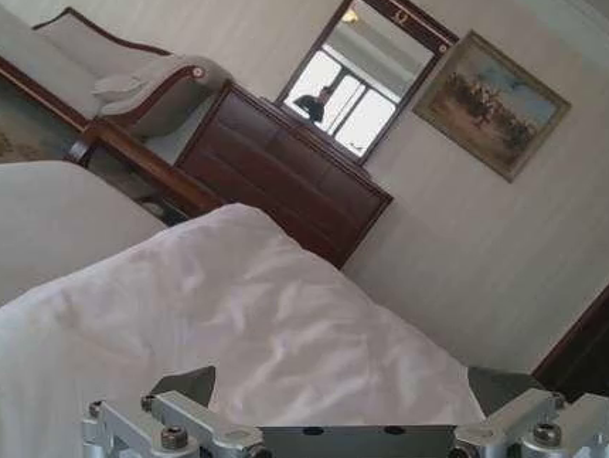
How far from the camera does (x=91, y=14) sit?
3.599 meters

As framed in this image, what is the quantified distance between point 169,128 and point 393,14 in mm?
1533

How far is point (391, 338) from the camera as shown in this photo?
1.463 m

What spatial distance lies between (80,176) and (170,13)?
2.296 metres

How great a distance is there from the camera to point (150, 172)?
178.2 centimetres

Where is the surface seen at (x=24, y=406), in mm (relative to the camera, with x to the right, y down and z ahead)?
(-218, 138, 432)

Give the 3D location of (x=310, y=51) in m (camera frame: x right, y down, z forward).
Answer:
(0.041, -1.100, 3.514)

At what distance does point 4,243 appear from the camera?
3.403ft

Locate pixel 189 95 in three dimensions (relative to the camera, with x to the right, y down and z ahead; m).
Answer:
(-0.639, -0.737, 3.135)

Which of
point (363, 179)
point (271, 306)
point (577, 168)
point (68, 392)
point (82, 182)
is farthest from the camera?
point (577, 168)

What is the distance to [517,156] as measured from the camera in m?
3.573

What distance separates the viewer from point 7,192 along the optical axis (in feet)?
4.062

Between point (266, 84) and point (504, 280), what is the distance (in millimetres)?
2022

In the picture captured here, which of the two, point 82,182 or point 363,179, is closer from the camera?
point 82,182

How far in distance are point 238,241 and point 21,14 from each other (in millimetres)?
3157

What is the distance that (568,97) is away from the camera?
3507 millimetres

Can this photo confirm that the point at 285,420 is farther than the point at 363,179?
No

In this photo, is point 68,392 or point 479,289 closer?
point 68,392

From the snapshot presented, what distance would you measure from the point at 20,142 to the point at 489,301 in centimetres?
296.0

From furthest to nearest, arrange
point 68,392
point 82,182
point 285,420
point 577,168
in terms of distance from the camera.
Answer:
point 577,168, point 82,182, point 285,420, point 68,392

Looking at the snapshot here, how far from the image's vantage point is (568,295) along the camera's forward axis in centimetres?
367.7

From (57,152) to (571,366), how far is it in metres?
3.394

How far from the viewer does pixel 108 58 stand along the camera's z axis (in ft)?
11.433
